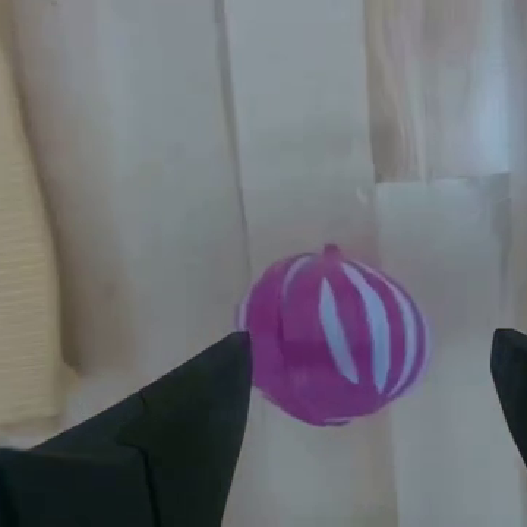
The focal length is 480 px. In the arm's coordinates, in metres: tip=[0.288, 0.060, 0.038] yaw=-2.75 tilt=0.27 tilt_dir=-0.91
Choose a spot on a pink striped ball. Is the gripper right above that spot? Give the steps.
Pink striped ball: pixel (334, 322)
Spot straight below the gripper: (374, 344)
Gap right in the image: about -0.010 m
Gap up in the image: about 0.005 m
Image right, in the arm's axes = (cos(yaw), sin(yaw)) = (cos(-2.75), sin(-2.75)) = (-0.924, -0.382)
Image up, in the arm's axes = (-sin(yaw), cos(yaw)) = (0.382, -0.924)
Move = gap right * image right + gap up * image up = -0.010 * (-0.924, -0.382) + 0.005 * (0.382, -0.924) = (0.011, -0.001) m
Goal = tip + move = (0.288, 0.060) + (0.011, -0.001) = (0.299, 0.059) m
Distance to move = sqrt(0.011^2 + (-0.001)^2) = 0.011 m
Lined up (within 0.02 m)? 0.011 < 0.02, so yes
